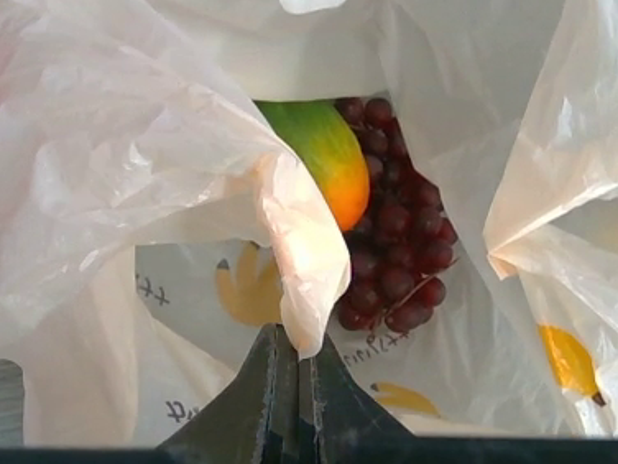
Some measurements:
- How should I move, left or right, to get my gripper in line with the green-orange fruit @ (x=321, y=158)?
- right
- Still short of the bag @ (x=114, y=109) after the jaws advance 3.1 cm straight ahead? Yes or no?
- yes
- What lateral correction lines the TCP up with the bag @ (x=114, y=109) (cm)?
- left 4.5 cm
- How far ahead of the fingertips is the green-orange fruit @ (x=321, y=158), measured along the gripper's pointing direction (cm)?
- ~21.0 cm
